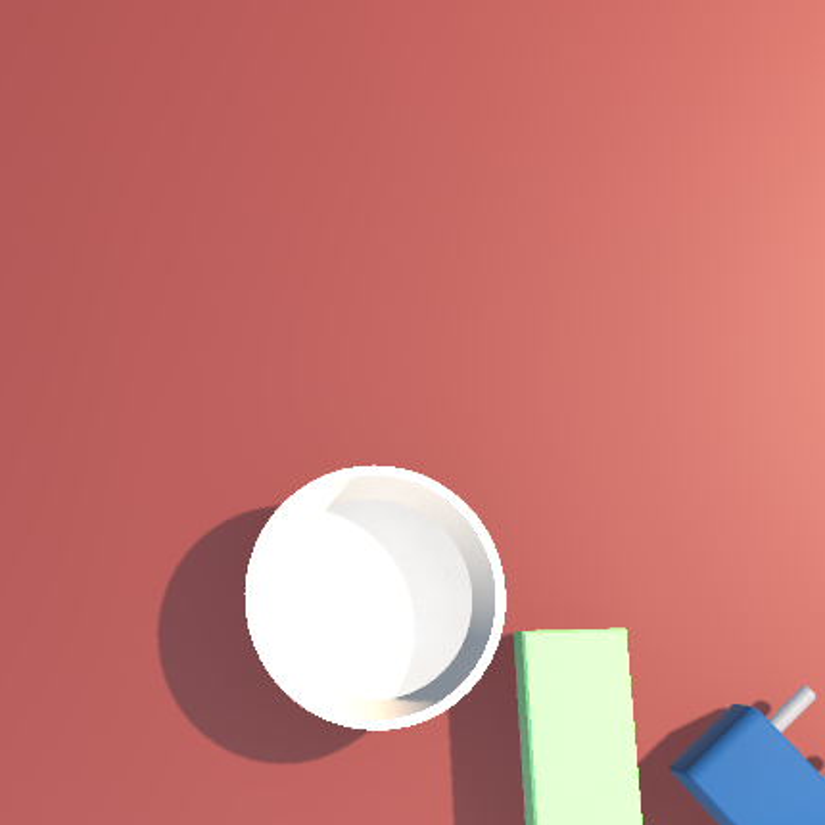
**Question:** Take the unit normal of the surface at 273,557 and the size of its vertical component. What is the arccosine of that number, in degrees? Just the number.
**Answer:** 76

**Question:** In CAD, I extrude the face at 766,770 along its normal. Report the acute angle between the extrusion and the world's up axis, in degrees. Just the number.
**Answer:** 0

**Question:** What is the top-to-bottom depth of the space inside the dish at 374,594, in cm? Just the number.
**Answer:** 1.9

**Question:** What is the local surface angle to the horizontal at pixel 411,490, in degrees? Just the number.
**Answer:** 76

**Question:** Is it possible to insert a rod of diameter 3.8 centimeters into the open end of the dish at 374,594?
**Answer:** yes

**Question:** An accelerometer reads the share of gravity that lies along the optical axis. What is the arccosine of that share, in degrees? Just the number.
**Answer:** 11

